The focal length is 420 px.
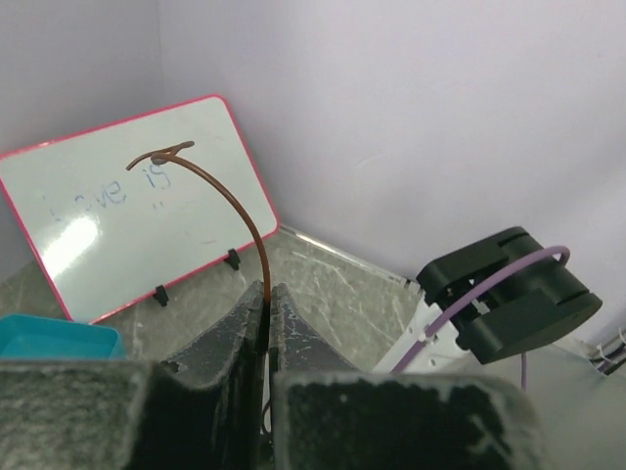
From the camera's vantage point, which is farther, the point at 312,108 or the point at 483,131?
the point at 312,108

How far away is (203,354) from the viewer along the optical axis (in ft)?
0.265

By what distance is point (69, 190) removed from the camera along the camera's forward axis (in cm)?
66.6

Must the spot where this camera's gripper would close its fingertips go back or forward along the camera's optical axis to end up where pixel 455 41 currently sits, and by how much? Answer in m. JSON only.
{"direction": "forward", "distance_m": 0.468}

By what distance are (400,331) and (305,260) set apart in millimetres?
230

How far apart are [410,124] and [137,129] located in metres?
0.475

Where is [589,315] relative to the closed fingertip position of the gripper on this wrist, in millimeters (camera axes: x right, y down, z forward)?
(251, 51, 223)

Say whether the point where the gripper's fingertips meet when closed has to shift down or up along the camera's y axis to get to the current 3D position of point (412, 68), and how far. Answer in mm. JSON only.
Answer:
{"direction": "up", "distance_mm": 276}

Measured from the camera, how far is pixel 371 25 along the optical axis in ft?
2.132

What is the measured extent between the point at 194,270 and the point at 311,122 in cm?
35.0

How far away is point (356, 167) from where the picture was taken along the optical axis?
813mm

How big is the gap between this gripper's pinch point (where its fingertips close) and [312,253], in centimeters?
73.6

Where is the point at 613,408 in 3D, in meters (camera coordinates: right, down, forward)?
(0.513, 0.297, 0.745)

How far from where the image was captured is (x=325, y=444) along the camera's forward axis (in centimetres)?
3.1

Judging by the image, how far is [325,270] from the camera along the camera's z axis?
857 millimetres

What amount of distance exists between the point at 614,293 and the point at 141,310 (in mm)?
815

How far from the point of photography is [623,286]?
734 mm

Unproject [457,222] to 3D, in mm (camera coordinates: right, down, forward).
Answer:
(264, -22, 795)

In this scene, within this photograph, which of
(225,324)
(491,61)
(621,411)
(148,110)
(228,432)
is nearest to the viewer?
(228,432)

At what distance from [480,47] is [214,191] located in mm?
497

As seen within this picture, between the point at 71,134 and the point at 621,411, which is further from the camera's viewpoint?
the point at 621,411

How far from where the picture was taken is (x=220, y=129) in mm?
814

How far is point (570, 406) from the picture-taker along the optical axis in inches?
28.88

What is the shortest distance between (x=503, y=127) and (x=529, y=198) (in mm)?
131

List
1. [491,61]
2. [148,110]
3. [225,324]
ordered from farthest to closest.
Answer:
[148,110] → [491,61] → [225,324]

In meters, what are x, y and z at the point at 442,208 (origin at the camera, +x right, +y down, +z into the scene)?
(0.236, -0.049, 0.789)

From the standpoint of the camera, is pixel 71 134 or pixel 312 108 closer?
pixel 71 134
